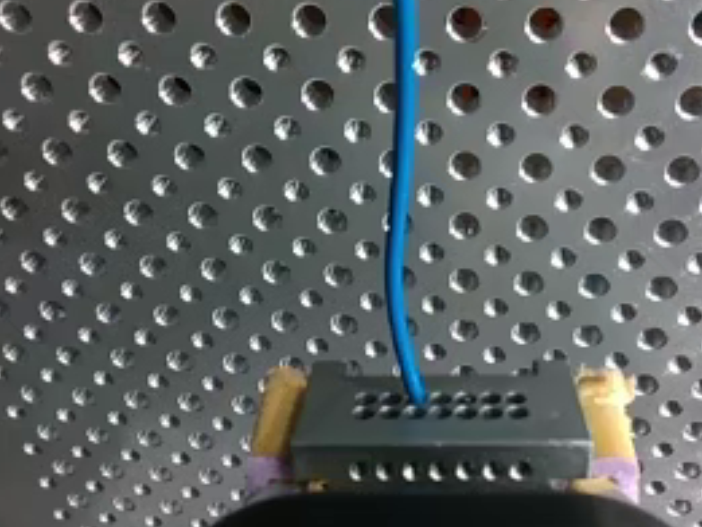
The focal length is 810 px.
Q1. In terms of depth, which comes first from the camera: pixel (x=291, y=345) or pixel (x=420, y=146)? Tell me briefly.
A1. Pixel (x=420, y=146) is the nearer one.

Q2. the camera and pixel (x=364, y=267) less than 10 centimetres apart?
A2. no

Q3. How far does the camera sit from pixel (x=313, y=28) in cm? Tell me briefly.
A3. Around 21.7 centimetres.

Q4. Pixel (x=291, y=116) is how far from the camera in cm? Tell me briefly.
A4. The camera is 22.9 centimetres from pixel (x=291, y=116).

